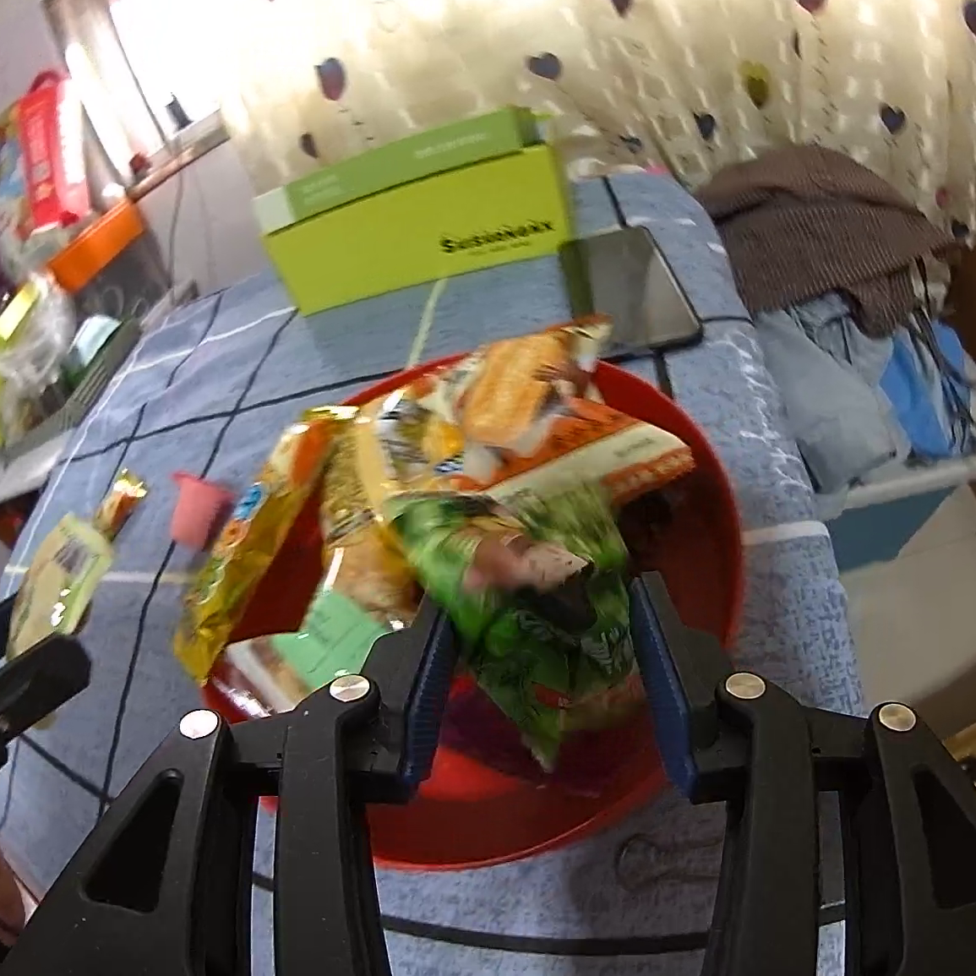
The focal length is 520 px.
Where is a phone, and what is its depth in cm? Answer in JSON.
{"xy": [618, 272], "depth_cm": 34.5}
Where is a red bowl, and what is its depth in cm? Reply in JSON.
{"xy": [471, 817], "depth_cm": 14.6}
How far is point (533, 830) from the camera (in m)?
0.136
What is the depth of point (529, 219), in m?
0.376
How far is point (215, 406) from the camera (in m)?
0.380
